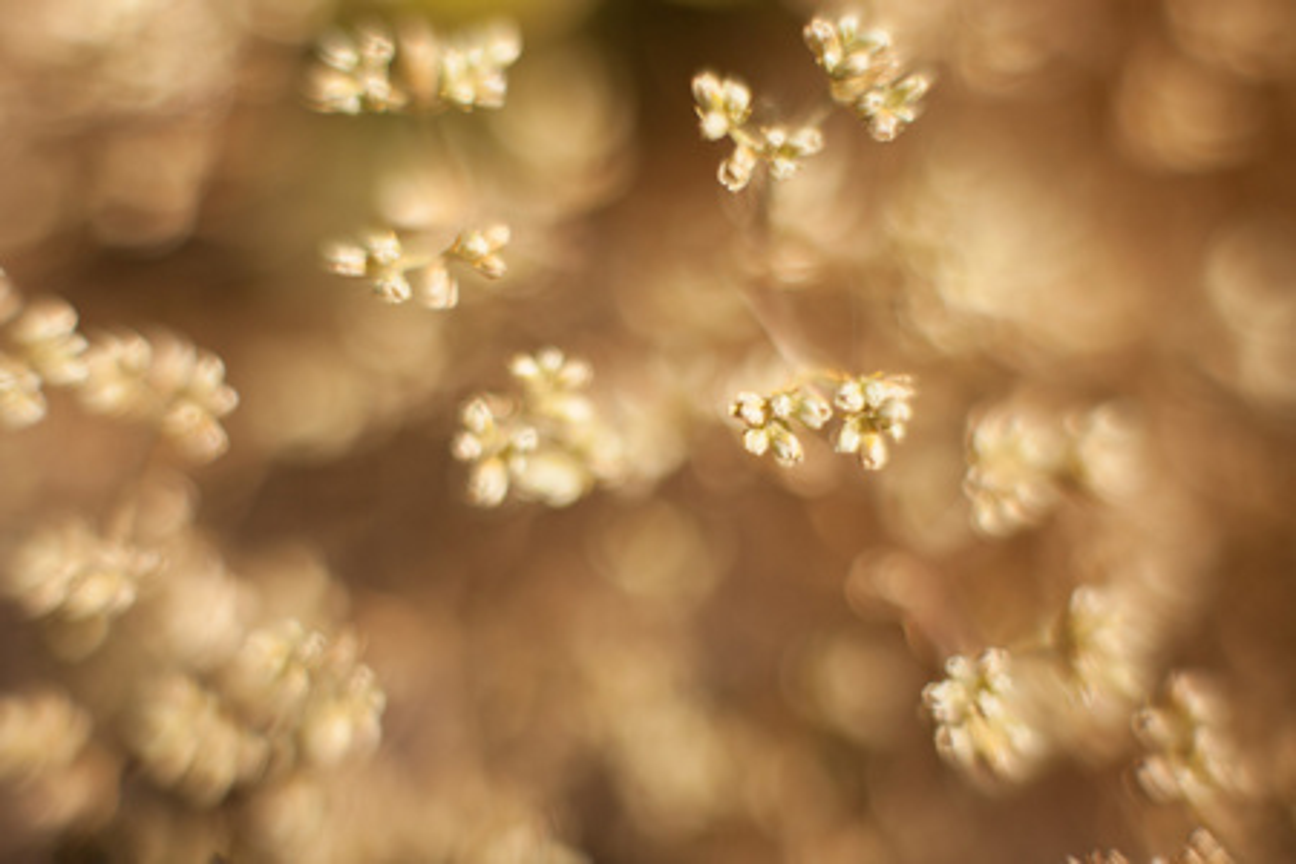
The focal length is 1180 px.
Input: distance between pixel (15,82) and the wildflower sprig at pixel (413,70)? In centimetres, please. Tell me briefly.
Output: Somewhere around 5.7 centimetres.
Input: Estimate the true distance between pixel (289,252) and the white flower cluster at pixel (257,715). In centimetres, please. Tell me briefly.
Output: About 5.5 centimetres apart.
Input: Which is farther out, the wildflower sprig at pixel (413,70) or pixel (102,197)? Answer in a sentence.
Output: Pixel (102,197) is more distant.
